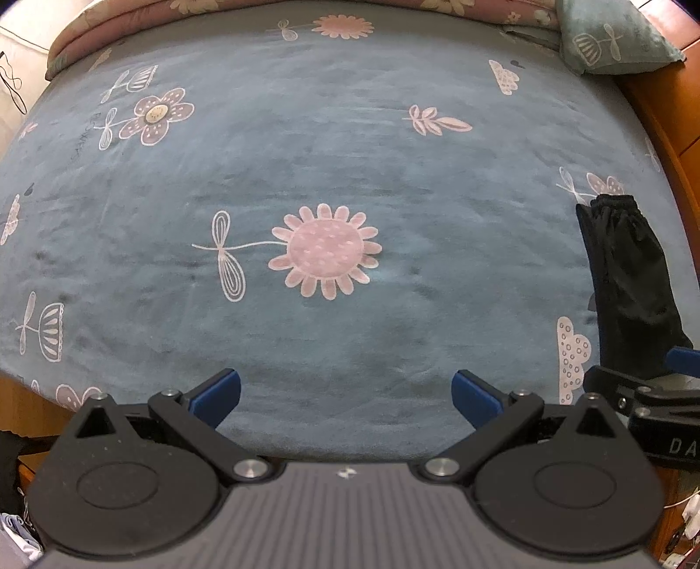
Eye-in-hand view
1. Estimate the camera's range to point (439, 165). Report lengths in cm. Round it. Reply in plain English.
47 cm from the camera.
2. Is point (424, 50) nearer to the camera than point (171, 177), or the other way round? Reply in plain English.
Point (171, 177) is closer.
3. What's the distance from my viewpoint to point (473, 250)? Report lengths in cm. Round it. Reply in plain English.
43 cm or so.
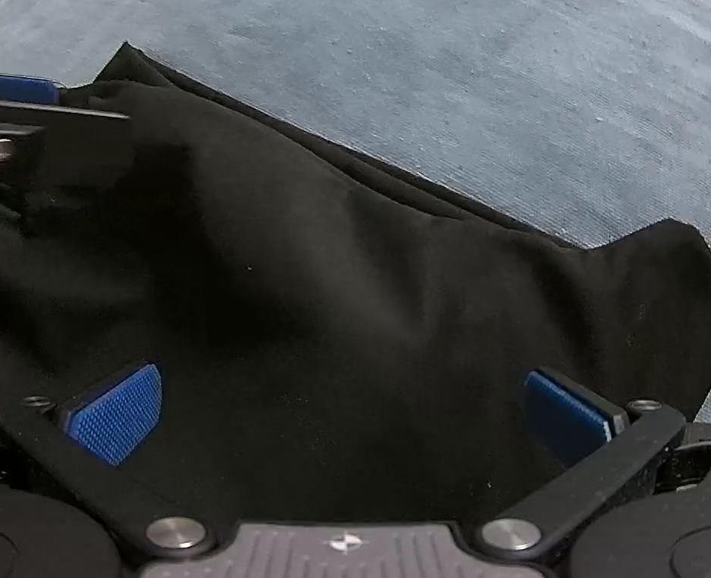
4. Estimate the camera's range to point (168, 114). Report lengths in cm. Round it. Reply in plain English.
21 cm from the camera.
5. Is point (490, 110) nearer to the camera than point (248, 133), or the other way round? Reply in plain English.
Point (248, 133) is closer.
6. What's the distance from my viewpoint to point (202, 141)? Report lengths in cm. Round it. Reply in plain English.
20 cm or so.
